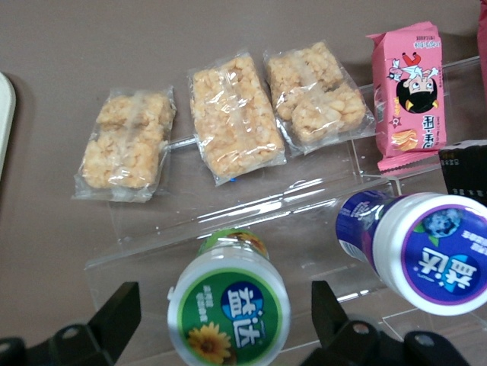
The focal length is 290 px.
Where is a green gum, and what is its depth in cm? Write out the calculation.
Location: (228, 313)
Endpoints: (167, 298), (288, 298)
Size in the image = 288 - 167 = 121 px
Real size: about 5.3 cm
Distance = focal length * real size / size in the image = 290 * 5.3 / 121 = 12.7 cm
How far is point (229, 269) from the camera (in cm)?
12.7
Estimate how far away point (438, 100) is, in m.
0.234
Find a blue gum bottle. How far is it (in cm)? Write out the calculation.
Location: (425, 255)
Endpoints: (410, 302), (413, 194)
Size in the image = sqrt((413 - 410)^2 + (302 - 194)^2) = 108 px
Real size: about 5.0 cm
Distance = focal length * real size / size in the image = 290 * 5.0 / 108 = 13.4 cm
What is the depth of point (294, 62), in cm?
26.9
